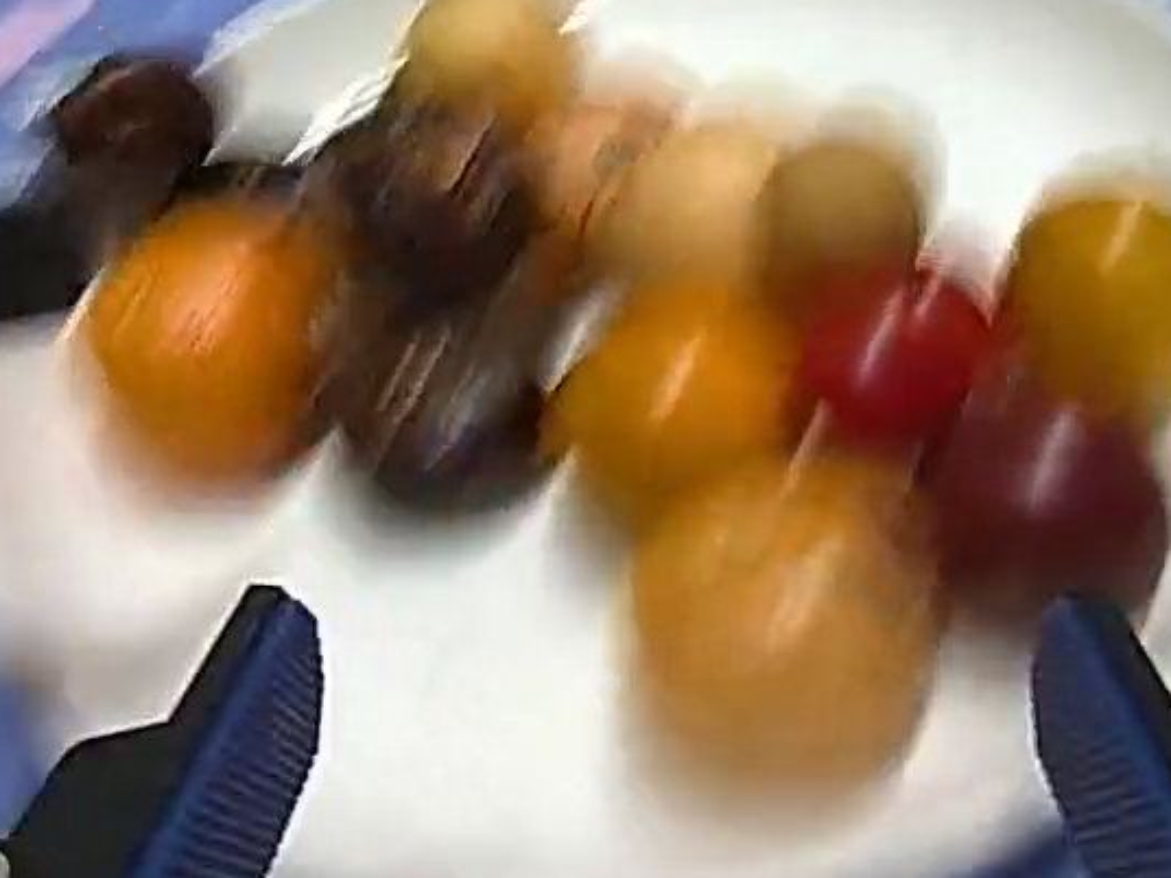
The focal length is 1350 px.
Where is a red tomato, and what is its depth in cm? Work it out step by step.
Pixel: (892, 350)
Endpoints: (800, 360), (988, 360)
Apparent size = 988 - 800 = 188 px
Actual size ~ 2.8 cm
Depth = focal length * actual size / apparent size = 1350 * 2.8 / 188 = 20.1 cm
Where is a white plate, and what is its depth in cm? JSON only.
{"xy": [479, 815], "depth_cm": 18.6}
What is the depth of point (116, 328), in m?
0.22
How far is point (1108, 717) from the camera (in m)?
0.09
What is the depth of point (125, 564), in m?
0.23
